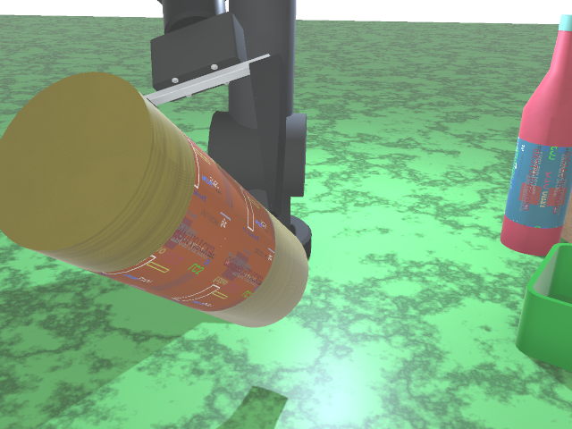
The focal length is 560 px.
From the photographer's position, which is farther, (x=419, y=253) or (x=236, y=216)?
(x=419, y=253)

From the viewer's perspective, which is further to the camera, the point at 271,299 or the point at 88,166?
the point at 271,299

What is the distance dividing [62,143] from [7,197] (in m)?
0.04

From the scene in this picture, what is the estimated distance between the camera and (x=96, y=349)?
55.0 cm

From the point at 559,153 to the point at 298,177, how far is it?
0.33 meters

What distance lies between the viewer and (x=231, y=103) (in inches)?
26.07

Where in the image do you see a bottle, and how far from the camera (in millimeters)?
(142, 204), 242 millimeters

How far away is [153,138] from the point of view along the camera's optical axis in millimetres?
242

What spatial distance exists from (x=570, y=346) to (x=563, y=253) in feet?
0.47

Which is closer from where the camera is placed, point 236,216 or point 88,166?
point 88,166

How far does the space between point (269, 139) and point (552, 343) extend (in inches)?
13.53

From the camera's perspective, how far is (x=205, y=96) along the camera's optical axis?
169.8 cm

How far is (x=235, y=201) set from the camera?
0.32m

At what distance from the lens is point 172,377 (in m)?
0.51

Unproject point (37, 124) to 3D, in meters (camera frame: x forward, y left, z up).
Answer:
(0.266, 0.118, 0.043)

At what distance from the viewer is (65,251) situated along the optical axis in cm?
24.1

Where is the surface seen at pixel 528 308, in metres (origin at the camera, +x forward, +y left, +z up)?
(0.538, -0.233, -0.090)

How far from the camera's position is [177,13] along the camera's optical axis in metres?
0.44
